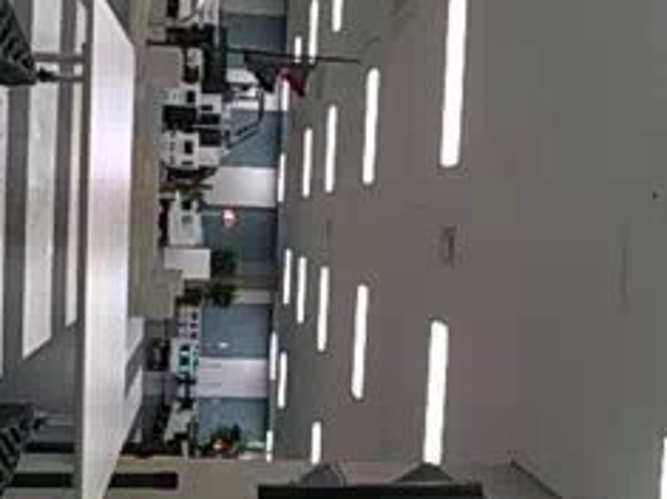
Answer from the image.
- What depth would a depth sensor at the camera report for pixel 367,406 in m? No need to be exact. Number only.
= 6.7
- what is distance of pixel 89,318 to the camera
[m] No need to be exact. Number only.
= 1.3
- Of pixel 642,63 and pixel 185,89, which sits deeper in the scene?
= pixel 185,89
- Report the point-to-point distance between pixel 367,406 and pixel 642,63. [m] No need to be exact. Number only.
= 4.8
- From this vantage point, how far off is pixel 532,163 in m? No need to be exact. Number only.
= 3.5
